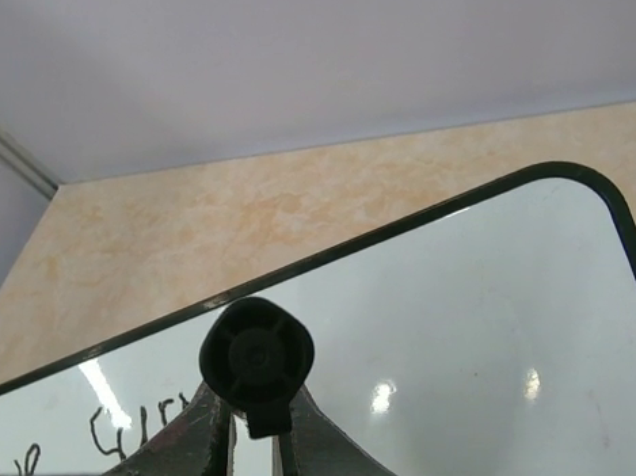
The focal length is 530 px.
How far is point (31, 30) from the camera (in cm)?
60.4
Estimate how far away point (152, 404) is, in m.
0.245
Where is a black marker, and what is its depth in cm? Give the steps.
Position in the image: (259, 357)
Edges: (201, 349), (303, 383)
Size in pixels = √((303 − 201)² + (383 − 349)²) = 108 px
True size ≈ 1.7 cm
Depth = focal length × true size ÷ size in pixels = 530 × 1.7 ÷ 108 = 8.3 cm
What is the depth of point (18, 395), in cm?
26.6
